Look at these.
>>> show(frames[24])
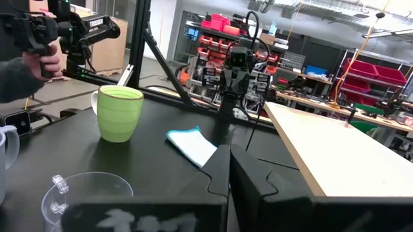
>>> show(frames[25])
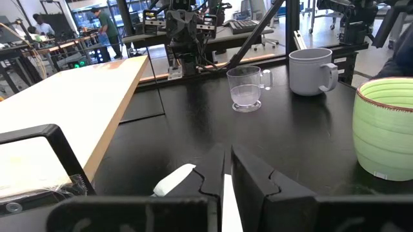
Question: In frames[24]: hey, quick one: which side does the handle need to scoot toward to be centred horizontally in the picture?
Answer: right

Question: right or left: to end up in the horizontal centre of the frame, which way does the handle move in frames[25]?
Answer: left

